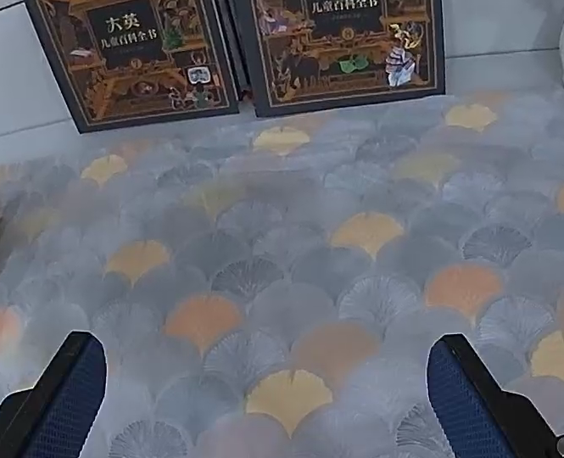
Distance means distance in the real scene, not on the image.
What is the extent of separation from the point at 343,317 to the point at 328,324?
1.1 centimetres

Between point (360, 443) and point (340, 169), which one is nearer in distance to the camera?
point (360, 443)

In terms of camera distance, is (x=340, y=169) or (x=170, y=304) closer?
(x=170, y=304)

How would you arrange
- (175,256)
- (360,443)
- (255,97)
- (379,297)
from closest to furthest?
(360,443) < (379,297) < (175,256) < (255,97)

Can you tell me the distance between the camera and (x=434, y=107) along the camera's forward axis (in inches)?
20.05

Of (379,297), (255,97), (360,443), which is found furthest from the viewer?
(255,97)

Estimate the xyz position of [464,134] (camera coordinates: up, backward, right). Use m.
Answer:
(0.089, -0.475, 0.175)

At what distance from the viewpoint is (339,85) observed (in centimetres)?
51.7

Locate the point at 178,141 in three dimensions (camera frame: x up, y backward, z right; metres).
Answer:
(0.093, -0.547, -0.110)

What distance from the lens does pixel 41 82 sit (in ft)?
1.88

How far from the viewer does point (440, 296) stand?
1.209ft

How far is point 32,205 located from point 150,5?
9.66 inches

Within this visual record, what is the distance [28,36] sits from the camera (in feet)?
1.72

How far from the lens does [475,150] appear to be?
0.46 m

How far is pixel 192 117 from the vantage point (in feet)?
1.86

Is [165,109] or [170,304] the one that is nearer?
[170,304]

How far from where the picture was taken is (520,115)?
480 mm

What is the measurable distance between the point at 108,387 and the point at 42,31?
1.231 ft

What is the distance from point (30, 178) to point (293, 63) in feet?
1.06

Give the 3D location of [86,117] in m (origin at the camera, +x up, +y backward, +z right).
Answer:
(0.129, -0.572, -0.228)

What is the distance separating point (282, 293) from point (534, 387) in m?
0.20

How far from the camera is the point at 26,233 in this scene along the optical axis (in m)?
0.49

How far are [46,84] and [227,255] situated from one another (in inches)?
13.56
